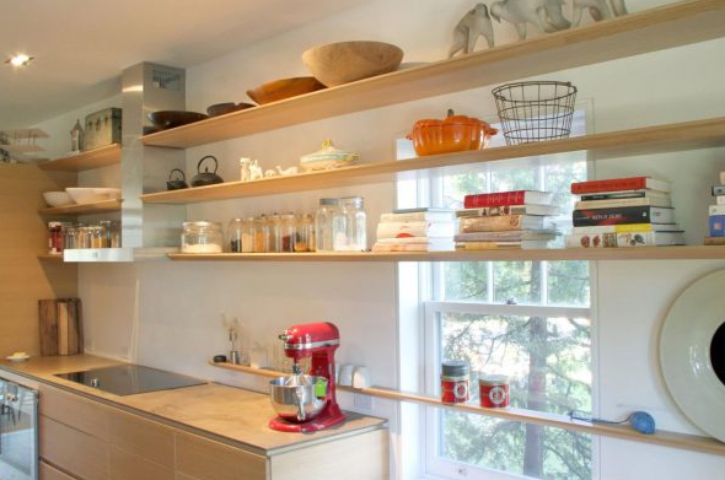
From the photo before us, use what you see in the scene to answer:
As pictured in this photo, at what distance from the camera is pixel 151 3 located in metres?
2.75

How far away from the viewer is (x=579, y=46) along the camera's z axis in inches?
74.8

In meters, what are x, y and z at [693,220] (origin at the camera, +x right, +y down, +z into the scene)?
(0.95, -0.06, 1.88)

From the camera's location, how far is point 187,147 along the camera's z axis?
12.3 feet

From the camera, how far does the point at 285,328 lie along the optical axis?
124 inches

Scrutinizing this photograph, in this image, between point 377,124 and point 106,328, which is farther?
point 106,328

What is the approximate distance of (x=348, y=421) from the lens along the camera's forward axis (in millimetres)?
2657

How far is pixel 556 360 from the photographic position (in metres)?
2.37

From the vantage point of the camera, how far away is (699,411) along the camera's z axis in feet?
6.04

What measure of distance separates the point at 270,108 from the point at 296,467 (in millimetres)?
1415

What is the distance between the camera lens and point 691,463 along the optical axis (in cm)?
188

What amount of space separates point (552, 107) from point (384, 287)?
0.99 metres

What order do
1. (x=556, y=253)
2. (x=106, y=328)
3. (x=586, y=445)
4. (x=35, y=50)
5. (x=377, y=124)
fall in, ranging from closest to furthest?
(x=556, y=253) → (x=586, y=445) → (x=377, y=124) → (x=35, y=50) → (x=106, y=328)

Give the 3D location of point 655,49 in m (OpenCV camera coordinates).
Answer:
(0.87, -0.56, 1.93)

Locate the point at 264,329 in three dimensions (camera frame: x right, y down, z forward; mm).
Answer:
(-477, 438, 3240)

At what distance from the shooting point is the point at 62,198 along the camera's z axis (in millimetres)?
4678

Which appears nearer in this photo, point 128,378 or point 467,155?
point 467,155

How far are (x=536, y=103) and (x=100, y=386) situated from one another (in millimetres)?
2680

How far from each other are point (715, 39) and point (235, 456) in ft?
6.80

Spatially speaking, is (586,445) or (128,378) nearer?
(586,445)

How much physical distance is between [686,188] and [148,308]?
3186mm

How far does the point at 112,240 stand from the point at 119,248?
0.46 m

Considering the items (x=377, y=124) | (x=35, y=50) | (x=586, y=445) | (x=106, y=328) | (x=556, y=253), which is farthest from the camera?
(x=106, y=328)
